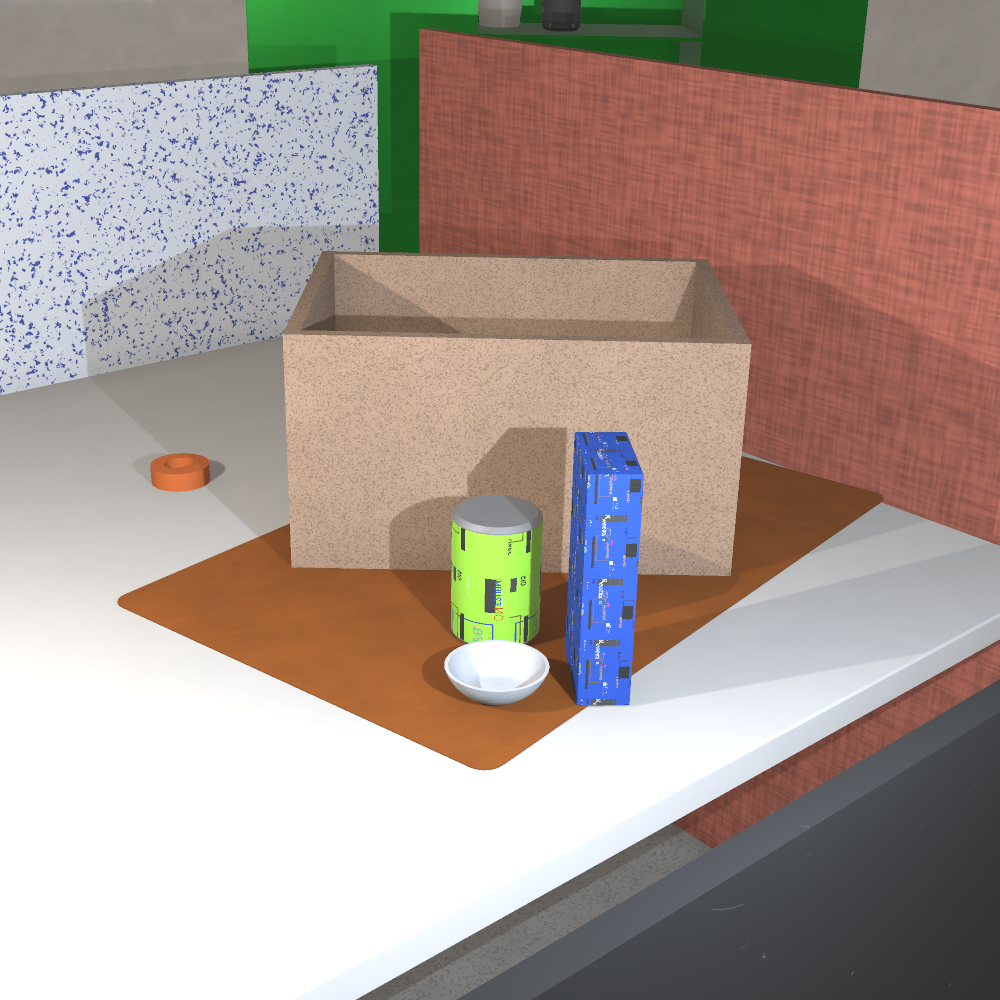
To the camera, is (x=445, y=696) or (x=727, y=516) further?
(x=727, y=516)

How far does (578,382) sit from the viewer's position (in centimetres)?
128.3

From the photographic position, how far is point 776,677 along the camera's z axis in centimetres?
118.8

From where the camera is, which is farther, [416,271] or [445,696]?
[416,271]

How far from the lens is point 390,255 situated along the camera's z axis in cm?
153.1

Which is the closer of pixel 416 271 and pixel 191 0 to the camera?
pixel 416 271

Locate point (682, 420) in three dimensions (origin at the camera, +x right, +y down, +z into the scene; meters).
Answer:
(0.159, -0.069, 1.296)

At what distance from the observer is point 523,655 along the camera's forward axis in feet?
3.85

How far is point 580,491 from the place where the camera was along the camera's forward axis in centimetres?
110.9

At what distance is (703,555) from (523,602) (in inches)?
8.70

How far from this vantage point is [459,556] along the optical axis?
1197mm

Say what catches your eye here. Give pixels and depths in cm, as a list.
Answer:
- can [496,569]: 118.4 cm

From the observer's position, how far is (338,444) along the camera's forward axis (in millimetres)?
1306

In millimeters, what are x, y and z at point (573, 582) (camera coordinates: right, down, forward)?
(57, 64, 1158)

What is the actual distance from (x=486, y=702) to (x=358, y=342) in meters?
0.34

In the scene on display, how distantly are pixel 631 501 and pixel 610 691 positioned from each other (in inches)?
6.21

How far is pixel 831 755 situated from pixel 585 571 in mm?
822

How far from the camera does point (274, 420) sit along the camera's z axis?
1.71 m
